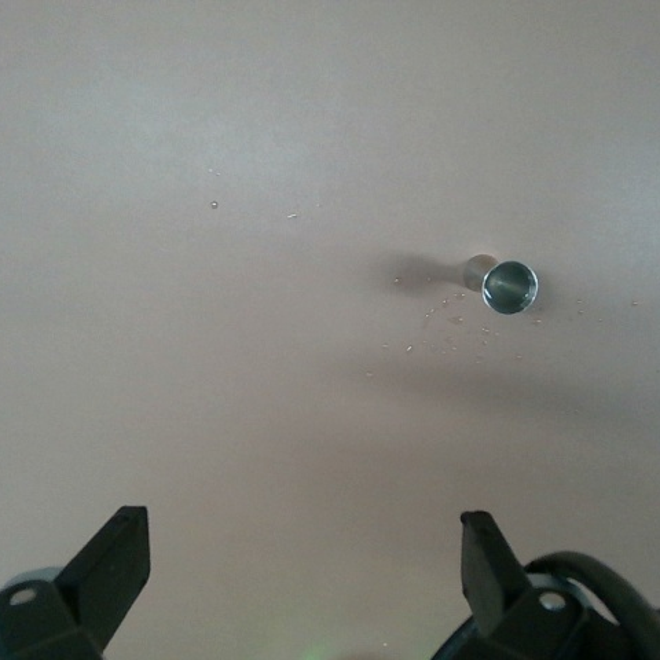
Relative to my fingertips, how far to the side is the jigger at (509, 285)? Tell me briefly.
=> 161 mm right, more or less.
